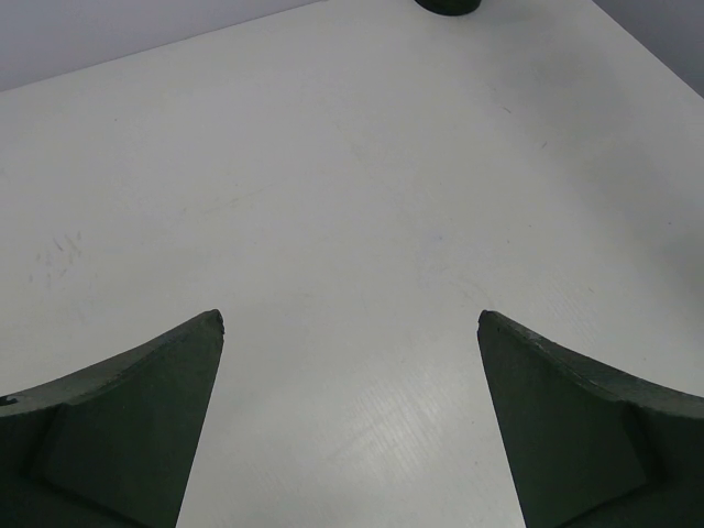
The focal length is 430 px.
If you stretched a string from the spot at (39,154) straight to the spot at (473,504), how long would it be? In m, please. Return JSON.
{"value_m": 0.552}
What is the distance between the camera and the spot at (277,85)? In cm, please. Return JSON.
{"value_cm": 53.3}
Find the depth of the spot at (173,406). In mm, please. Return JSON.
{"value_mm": 109}
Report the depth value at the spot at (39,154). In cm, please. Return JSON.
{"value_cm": 45.7}
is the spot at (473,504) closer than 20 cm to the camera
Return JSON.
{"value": false}
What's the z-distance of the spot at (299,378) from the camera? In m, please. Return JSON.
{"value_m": 0.390}
